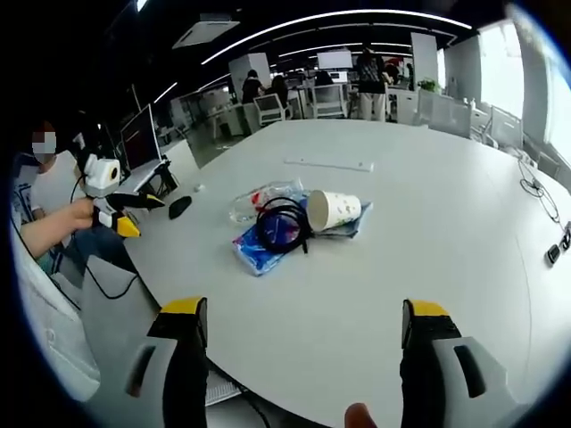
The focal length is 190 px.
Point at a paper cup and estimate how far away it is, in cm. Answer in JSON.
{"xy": [330, 209], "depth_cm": 29.2}
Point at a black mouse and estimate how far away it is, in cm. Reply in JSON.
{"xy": [181, 204], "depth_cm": 53.3}
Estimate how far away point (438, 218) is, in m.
0.331
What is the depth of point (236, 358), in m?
0.207
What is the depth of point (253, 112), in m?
3.022
